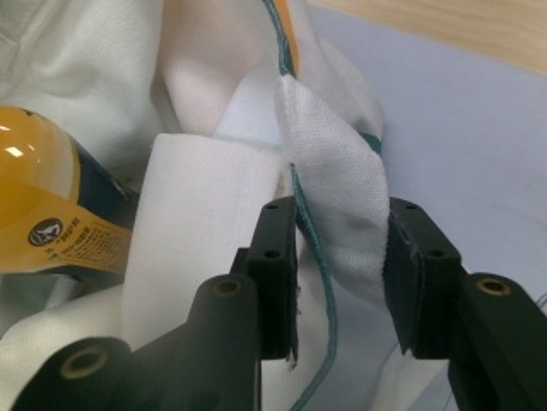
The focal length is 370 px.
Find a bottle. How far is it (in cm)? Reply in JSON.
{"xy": [40, 209], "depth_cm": 12.3}
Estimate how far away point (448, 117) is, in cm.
24.5
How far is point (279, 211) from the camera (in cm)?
10.0
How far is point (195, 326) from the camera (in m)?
0.061
